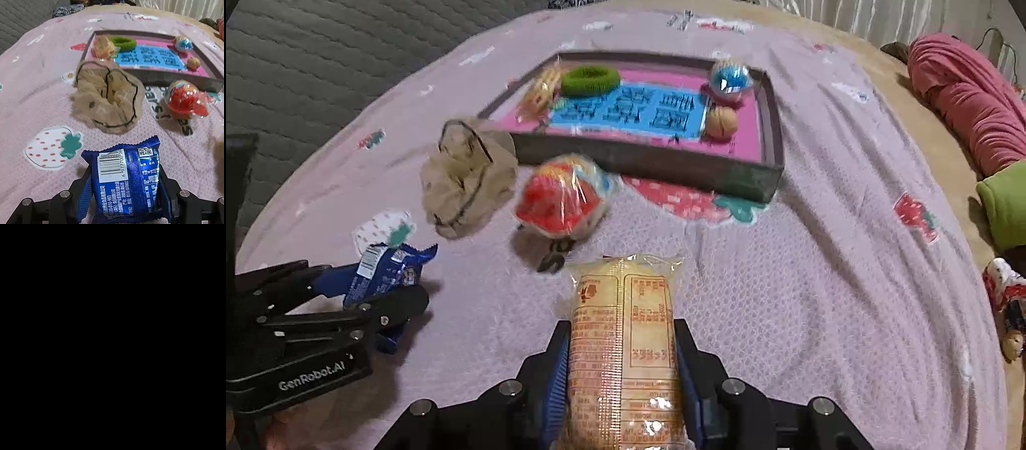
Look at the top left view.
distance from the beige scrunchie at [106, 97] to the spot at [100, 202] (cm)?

13.2 centimetres.

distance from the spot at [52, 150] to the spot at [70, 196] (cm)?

9.3 centimetres.

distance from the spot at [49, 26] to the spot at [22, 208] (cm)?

73.0 centimetres.

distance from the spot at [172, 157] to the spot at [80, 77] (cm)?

15.9 centimetres.

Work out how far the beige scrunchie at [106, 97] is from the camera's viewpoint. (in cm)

18.5 centimetres.

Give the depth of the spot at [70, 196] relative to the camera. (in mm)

69 millimetres.

